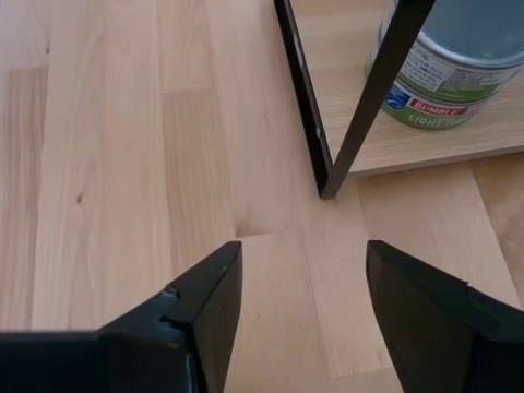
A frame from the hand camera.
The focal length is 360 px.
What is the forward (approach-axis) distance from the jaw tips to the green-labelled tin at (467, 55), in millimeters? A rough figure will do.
99
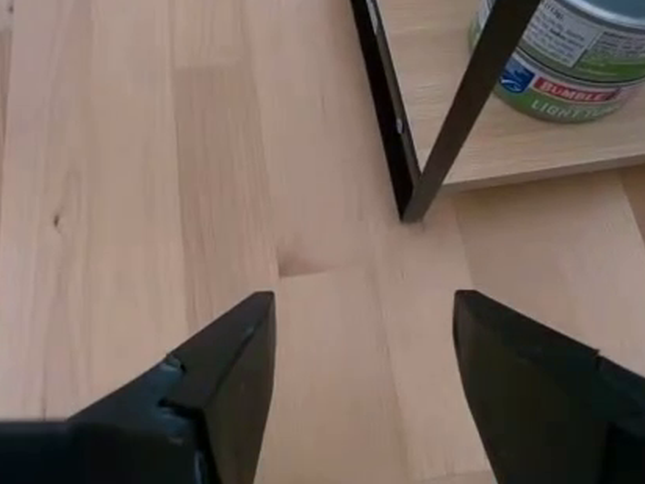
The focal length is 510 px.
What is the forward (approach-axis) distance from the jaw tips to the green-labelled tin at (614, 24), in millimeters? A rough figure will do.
94
